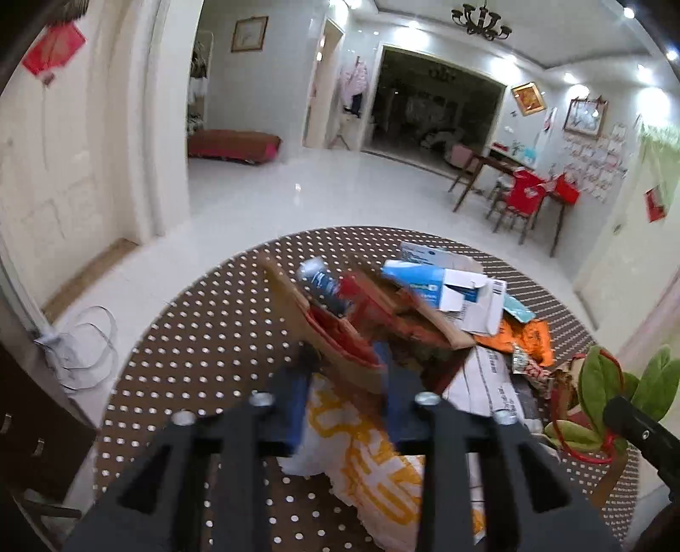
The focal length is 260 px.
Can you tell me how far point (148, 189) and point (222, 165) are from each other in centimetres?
160.3

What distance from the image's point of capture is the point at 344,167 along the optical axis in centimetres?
308.3

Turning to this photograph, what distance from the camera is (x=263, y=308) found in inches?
8.74

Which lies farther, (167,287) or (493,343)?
(167,287)

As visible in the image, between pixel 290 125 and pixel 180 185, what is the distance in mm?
1844

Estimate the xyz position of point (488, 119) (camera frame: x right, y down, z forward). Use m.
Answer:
(2.652, -3.011, 3.529)

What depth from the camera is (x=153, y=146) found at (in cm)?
101.5

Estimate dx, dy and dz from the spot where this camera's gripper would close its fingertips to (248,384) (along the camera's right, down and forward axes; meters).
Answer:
(-0.066, 0.035, 0.036)

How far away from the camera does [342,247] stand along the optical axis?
1.006 feet

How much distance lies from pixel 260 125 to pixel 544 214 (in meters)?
3.916

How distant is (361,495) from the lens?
0.098m

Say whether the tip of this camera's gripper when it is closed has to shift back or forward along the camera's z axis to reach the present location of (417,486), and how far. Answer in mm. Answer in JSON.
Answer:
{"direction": "back", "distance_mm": 44}

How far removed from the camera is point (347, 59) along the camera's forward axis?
304.0 cm

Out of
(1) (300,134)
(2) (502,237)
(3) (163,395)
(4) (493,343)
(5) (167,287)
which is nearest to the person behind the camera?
(3) (163,395)

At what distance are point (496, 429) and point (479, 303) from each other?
16.2 centimetres

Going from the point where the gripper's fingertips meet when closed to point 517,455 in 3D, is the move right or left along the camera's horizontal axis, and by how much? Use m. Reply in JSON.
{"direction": "right", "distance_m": 0.050}

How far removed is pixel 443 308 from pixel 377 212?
2.065m

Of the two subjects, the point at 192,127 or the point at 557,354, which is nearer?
the point at 557,354

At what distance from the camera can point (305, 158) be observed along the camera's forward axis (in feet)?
10.396

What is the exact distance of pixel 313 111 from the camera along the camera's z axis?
340.3 cm

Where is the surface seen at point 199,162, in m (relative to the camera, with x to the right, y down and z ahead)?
(-1.749, -1.484, 2.594)

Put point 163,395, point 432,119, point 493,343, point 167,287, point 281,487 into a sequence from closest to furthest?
point 281,487 → point 163,395 → point 493,343 → point 167,287 → point 432,119

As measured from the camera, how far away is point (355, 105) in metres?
3.520

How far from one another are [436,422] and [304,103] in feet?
10.964

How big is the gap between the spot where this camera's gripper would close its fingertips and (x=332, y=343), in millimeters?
28

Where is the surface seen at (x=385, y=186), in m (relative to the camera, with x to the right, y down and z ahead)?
(0.473, -1.106, 2.785)

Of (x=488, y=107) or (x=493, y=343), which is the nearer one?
(x=493, y=343)
